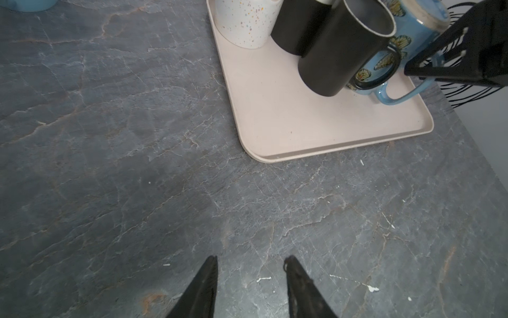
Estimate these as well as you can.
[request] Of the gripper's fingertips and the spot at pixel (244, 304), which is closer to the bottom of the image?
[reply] the spot at pixel (244, 304)
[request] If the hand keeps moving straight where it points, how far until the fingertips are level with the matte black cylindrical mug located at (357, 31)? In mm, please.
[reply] 173 mm
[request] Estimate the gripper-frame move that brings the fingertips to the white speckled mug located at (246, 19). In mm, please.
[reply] 4 mm to the left, then 138 mm up, then 220 mm forward
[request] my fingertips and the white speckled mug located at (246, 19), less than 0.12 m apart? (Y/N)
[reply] N
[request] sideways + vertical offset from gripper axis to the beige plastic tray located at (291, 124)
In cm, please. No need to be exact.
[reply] 6 cm to the right, then 2 cm up
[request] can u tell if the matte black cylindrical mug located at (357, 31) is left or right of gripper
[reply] right
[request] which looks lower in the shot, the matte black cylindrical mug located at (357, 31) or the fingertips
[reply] the fingertips
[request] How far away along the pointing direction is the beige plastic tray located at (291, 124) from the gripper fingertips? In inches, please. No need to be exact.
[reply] 7 in
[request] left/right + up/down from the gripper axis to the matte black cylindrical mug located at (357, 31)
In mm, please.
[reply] 119 mm to the right, then 120 mm up
